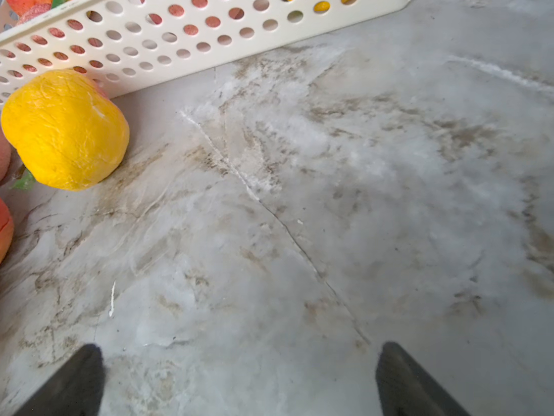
Is the end effector positioned to the left of the white basket located at (131,36)?
Options: No | Yes
No
moving the gripper 30 cm forward: do the fingertips end up past the white basket located at (131,36)?
Options: Yes | No
Yes
